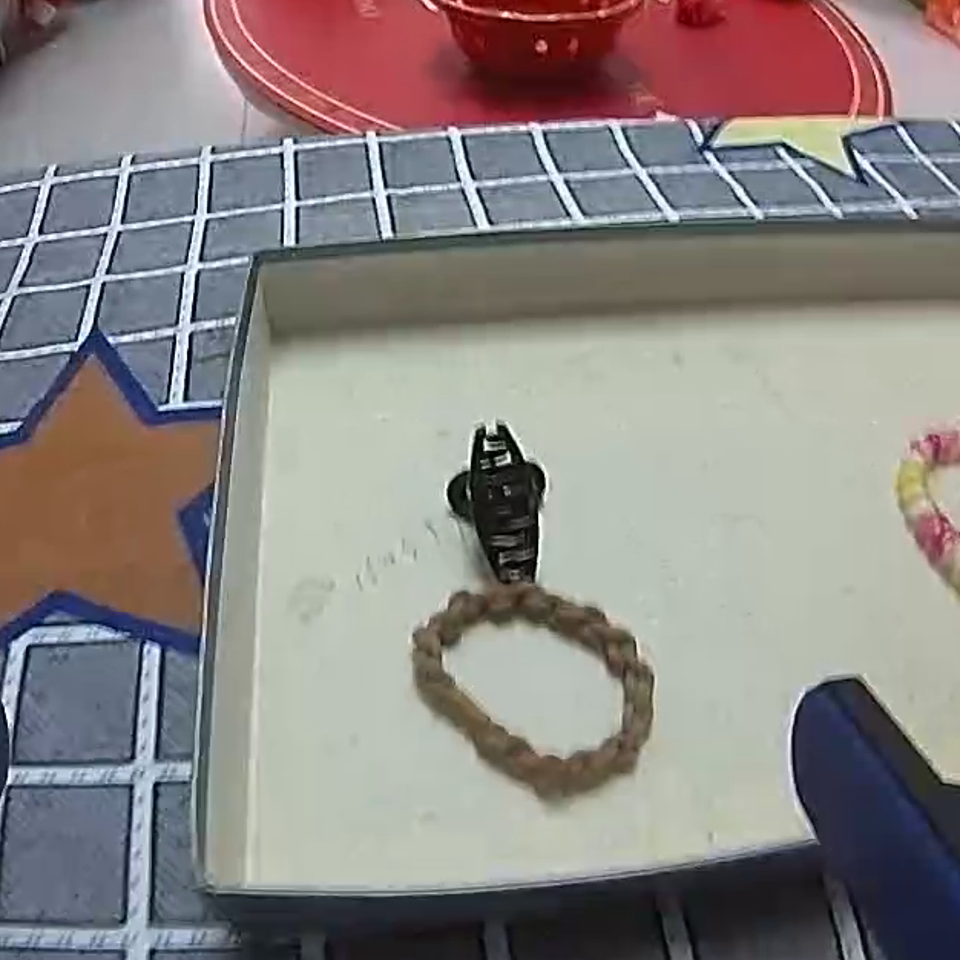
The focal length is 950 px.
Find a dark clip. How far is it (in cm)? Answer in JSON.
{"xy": [503, 485], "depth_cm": 24.4}
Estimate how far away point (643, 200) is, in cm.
39.0
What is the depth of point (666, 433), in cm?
28.4
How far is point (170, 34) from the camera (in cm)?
205.6
